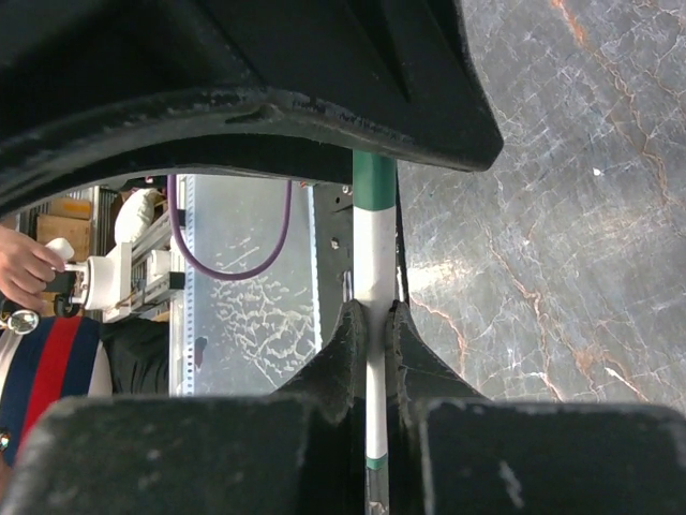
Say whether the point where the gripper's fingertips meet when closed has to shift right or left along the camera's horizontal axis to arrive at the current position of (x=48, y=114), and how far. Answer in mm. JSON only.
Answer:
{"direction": "left", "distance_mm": 45}

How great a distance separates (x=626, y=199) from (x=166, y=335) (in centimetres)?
89.0

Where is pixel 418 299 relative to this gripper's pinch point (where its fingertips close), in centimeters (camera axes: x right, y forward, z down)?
(4.7, 20.7, 1.6)

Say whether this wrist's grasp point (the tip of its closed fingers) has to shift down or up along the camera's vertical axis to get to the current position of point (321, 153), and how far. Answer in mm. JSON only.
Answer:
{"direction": "up", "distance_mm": 50}

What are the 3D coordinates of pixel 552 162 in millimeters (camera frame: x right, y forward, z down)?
(128, 272, -58)

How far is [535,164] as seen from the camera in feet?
0.923

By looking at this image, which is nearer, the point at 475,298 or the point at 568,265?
the point at 568,265

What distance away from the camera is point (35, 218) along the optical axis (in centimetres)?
332.6

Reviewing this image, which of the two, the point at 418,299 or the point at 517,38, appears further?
the point at 418,299

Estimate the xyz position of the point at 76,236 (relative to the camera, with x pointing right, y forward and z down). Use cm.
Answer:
(-184.9, 340.0, -14.6)

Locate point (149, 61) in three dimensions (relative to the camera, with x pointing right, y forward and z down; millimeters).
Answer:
(-26, 65, -26)

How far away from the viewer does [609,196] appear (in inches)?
9.56

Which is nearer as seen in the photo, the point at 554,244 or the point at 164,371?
the point at 554,244

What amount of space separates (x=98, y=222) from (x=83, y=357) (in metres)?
2.859

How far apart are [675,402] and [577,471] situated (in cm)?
23.8

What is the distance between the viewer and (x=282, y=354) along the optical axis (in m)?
0.511

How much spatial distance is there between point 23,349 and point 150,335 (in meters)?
0.235

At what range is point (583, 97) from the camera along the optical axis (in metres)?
0.259

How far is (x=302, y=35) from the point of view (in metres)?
0.082

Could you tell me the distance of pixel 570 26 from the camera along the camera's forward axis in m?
0.269

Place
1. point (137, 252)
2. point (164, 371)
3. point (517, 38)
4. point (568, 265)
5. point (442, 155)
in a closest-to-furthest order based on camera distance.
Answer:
point (442, 155) < point (568, 265) < point (517, 38) < point (164, 371) < point (137, 252)

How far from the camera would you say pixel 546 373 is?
0.871 feet

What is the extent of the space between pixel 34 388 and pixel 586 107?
3.399 feet

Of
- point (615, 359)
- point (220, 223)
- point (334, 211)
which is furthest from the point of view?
point (220, 223)

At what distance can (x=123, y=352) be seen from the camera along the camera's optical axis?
972 mm

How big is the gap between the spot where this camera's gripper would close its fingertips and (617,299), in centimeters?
16.1
